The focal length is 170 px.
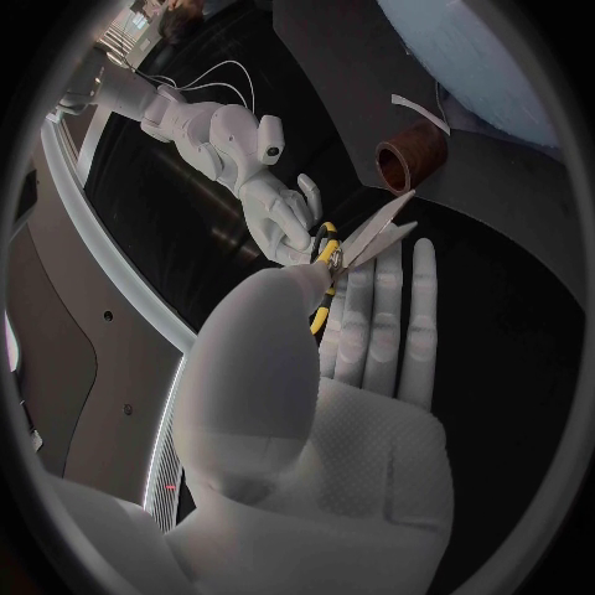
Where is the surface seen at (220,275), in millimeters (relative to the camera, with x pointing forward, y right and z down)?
(1197, -605, -137)

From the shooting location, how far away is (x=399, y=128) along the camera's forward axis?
25.3 cm

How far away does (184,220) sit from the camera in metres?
0.946

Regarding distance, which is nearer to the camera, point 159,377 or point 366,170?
point 366,170

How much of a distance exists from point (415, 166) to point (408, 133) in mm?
53

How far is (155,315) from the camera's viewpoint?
1.086 metres

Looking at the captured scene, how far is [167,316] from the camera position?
118.9 cm

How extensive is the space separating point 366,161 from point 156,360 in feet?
5.237

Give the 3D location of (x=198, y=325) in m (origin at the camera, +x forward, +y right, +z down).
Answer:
(1.387, -0.929, 0.204)

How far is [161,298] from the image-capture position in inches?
46.61

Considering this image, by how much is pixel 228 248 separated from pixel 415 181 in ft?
3.747

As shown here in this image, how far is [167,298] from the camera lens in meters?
1.216

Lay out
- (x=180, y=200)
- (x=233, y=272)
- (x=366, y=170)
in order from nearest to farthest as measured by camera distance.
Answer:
1. (x=366, y=170)
2. (x=180, y=200)
3. (x=233, y=272)

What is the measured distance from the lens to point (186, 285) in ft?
3.889

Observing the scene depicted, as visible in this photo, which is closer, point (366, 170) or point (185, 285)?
point (366, 170)

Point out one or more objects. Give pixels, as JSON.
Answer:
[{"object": "blades", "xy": [374, 234]}]

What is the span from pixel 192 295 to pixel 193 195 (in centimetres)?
65.8

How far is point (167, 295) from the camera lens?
120.1 cm
